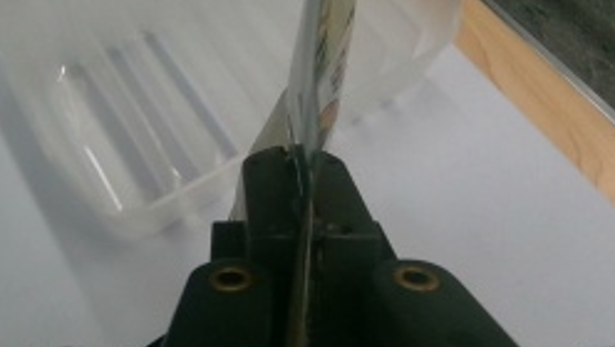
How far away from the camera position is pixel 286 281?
0.081 metres

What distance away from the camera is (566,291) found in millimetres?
302

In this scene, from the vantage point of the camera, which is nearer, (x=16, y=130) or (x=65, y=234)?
(x=65, y=234)

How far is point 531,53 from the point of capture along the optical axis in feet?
1.297

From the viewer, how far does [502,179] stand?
32.6 cm

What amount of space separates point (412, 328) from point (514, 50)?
36.8 cm

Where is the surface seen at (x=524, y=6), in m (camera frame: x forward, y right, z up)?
(1.309, 0.498, 0.390)

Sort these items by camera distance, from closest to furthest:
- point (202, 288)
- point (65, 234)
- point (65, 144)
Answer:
point (202, 288)
point (65, 234)
point (65, 144)

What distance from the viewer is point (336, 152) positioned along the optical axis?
319mm

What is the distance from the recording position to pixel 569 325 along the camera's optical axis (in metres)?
0.293

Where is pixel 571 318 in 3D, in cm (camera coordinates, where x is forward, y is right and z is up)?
(29.5, 13.4, -7.4)

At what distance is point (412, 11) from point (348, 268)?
24.6 cm

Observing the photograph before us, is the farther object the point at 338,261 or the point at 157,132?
the point at 157,132

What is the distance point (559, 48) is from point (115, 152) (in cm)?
119.9

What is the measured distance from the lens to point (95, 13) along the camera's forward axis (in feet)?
0.991

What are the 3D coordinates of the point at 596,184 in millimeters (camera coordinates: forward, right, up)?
(347, 172, -6)

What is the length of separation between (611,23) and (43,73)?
1343mm

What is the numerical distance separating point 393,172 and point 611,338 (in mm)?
136

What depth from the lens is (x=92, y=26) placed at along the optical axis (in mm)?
306

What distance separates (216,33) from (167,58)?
3.7 cm

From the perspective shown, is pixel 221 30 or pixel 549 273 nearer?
pixel 549 273

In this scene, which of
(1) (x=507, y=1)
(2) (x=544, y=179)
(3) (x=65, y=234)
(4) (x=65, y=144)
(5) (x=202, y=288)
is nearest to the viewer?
(5) (x=202, y=288)

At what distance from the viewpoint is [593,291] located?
304 mm
